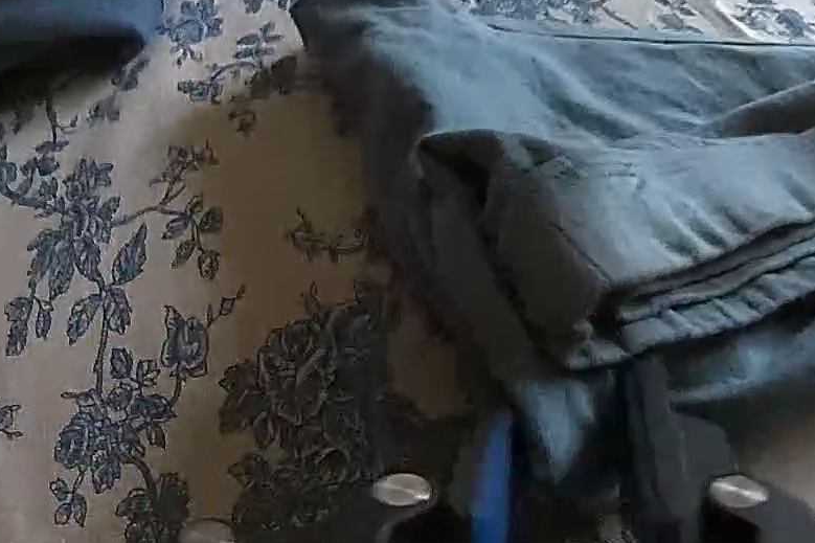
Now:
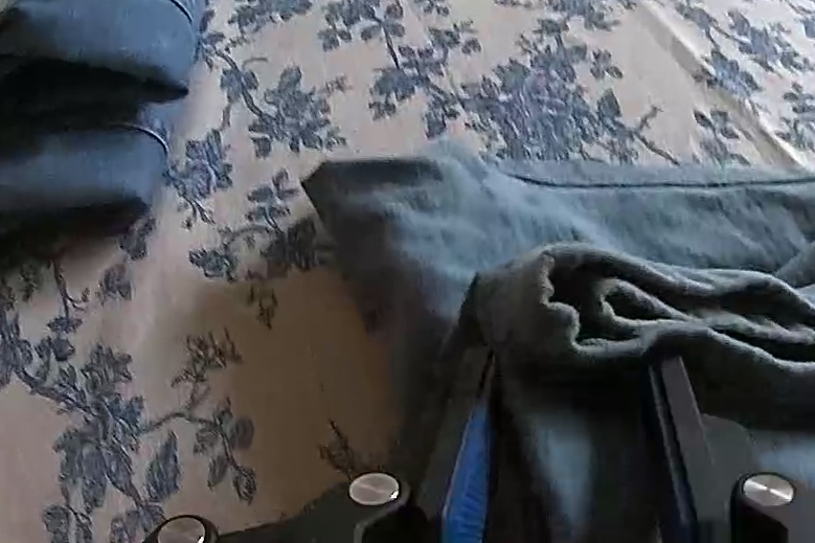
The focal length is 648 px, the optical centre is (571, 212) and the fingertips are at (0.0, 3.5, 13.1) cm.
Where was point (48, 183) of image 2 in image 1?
[58, 13]
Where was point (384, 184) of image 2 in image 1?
[365, 3]
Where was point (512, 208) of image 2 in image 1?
[480, 34]
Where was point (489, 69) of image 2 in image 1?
out of view
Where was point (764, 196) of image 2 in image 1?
[716, 51]
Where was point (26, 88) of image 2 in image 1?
out of view
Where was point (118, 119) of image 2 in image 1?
out of view
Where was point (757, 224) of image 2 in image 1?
[710, 72]
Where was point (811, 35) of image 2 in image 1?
out of view
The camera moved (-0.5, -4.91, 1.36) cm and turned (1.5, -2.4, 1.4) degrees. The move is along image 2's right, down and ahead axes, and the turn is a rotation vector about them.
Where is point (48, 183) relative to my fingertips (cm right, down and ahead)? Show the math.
Match in image 1: (58, 13)
Lens distortion: too large to triangulate
Estimated depth ≈ 15.5 cm
Right of the camera ≈ -16.6 cm
Down from the camera ≈ -0.9 cm
Offset = (right, down, depth) - fingertips = (-16.6, -0.9, 15.5) - (0.0, 3.5, 13.1) = (-16.6, -4.4, 2.4) cm
Between the fingers? no
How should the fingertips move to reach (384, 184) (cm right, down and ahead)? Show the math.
Match in image 1: (365, 3)
Lens distortion: too large to triangulate
Estimated depth ≈ 17.4 cm
Right of the camera ≈ -5.2 cm
Down from the camera ≈ -0.8 cm
Offset = (right, down, depth) - fingertips = (-5.2, -0.8, 17.4) - (0.0, 3.5, 13.1) = (-5.2, -4.3, 4.3) cm
Between the fingers? no
